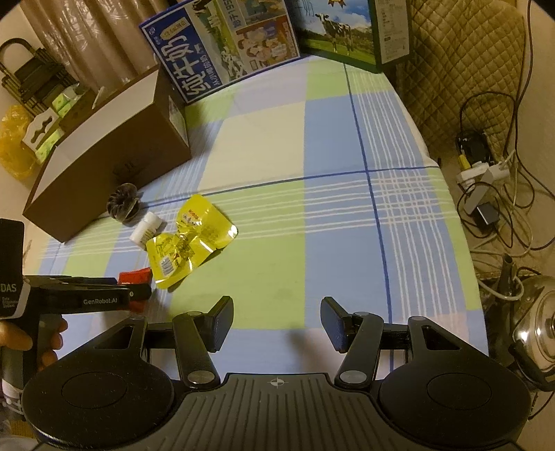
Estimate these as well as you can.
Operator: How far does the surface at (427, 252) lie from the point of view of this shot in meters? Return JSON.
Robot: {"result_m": 0.216}
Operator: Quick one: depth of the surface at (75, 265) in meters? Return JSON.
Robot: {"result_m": 0.358}
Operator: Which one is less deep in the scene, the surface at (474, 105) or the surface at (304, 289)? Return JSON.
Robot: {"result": "surface at (304, 289)"}
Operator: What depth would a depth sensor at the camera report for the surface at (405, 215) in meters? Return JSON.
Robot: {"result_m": 0.242}
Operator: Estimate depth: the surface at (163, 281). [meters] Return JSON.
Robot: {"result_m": 0.269}
